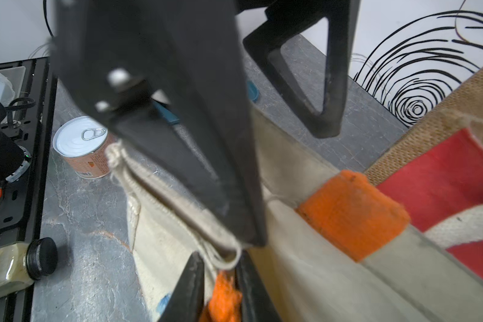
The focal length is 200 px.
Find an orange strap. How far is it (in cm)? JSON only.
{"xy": [351, 214], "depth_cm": 9.4}
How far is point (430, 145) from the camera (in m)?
0.128
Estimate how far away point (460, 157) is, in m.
0.117
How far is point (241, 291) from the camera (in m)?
0.074
